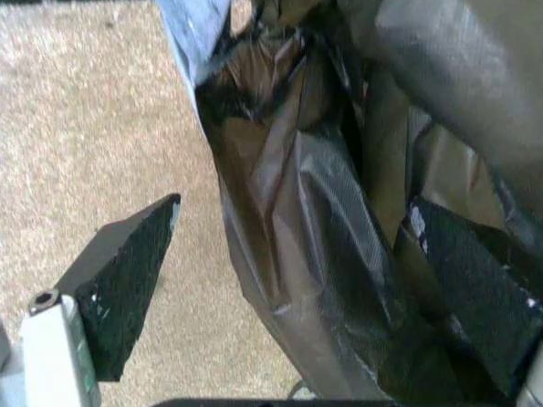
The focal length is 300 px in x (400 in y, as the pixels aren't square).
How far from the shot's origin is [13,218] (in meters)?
0.347

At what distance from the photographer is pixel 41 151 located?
365mm

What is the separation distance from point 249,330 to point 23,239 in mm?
283

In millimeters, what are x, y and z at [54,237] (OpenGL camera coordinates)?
(-262, -31, -352)

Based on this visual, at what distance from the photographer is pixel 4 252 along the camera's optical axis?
339 mm

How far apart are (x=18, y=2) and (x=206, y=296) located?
0.377m

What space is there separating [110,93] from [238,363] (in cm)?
31.5

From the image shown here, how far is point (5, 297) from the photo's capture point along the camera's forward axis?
1.086 feet

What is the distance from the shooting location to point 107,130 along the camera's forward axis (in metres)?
0.386

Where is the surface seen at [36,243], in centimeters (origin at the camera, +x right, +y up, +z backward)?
(-28.0, -3.5, -34.7)

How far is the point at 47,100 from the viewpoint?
37.6 cm

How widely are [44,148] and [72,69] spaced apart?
86mm

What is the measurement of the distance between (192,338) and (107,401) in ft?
0.340

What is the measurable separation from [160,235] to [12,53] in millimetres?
418

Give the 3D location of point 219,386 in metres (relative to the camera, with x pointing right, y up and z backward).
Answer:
(-0.063, -0.167, -0.358)

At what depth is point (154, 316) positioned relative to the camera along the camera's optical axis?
359 millimetres

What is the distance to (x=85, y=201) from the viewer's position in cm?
36.7

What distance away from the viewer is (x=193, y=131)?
41.1cm
